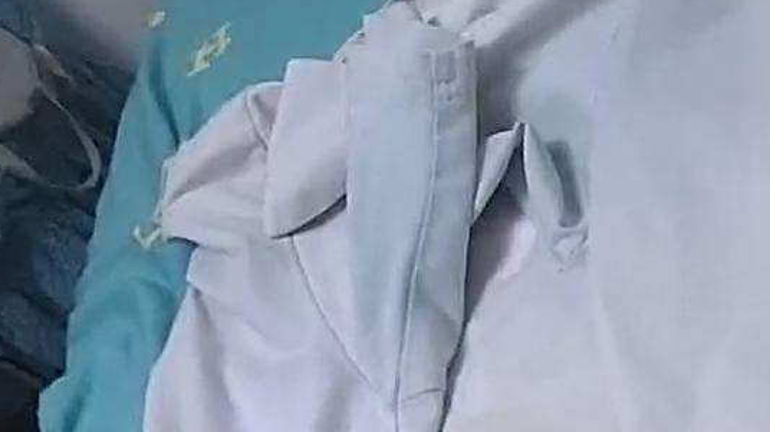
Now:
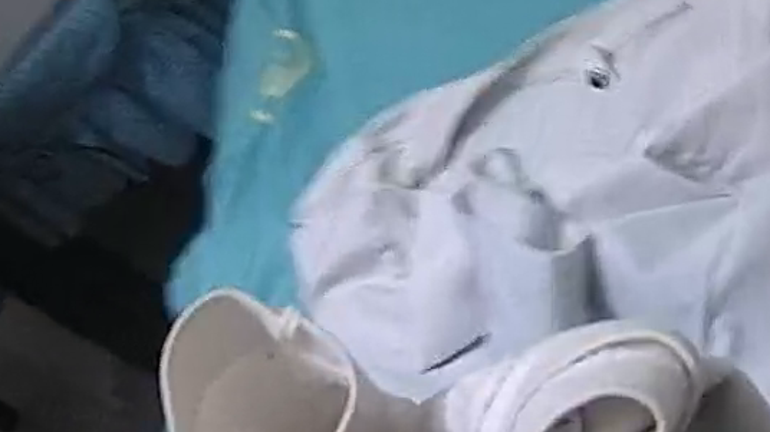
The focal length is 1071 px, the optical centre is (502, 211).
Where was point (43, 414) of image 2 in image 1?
out of view
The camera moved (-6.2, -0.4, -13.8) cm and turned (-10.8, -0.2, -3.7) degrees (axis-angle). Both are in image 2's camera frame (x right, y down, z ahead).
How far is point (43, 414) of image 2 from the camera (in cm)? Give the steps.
Same point in image 1: out of view, so can't triangulate
Depth ~ 151.2 cm
